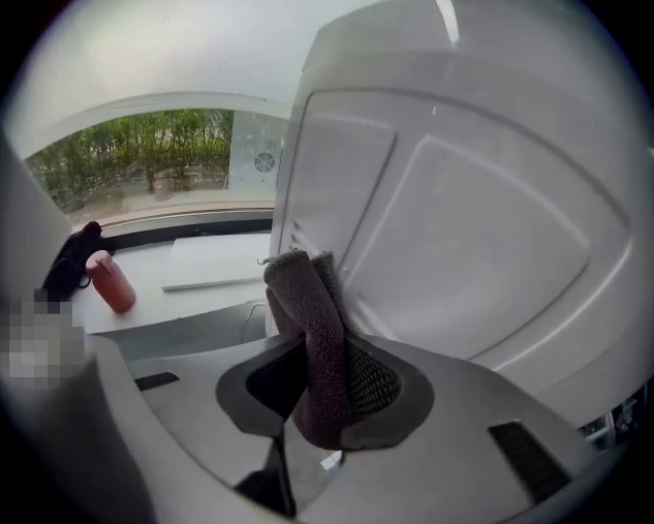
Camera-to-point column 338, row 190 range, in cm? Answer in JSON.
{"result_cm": 8.9}
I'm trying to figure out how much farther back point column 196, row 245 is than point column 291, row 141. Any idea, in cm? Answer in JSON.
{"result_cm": 27.6}
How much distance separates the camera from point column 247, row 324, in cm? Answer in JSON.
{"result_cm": 39.9}
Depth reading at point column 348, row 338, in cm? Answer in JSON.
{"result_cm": 9.3}
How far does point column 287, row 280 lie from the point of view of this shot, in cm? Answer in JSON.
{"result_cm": 10.0}
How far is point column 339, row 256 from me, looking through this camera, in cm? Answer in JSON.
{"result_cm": 11.3}
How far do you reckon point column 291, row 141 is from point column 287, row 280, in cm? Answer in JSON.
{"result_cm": 11.7}
